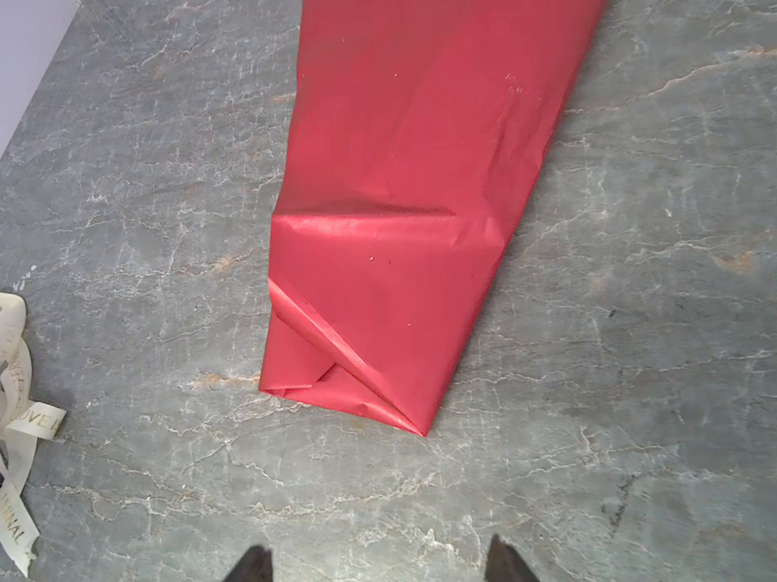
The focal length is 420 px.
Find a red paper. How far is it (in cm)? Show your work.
Location: (440, 64)
Edges: (289, 143), (523, 207)
Span in pixels = √((523 − 289)² + (207 − 143)²) = 243 px
Actual span ≈ 17.7 cm
Distance = focal length × actual span / span in pixels = 420 × 17.7 / 243 = 30.6 cm
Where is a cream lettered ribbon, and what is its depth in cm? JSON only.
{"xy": [29, 420], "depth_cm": 35.2}
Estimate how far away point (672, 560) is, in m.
0.22
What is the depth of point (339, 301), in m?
0.27
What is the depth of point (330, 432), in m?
0.30
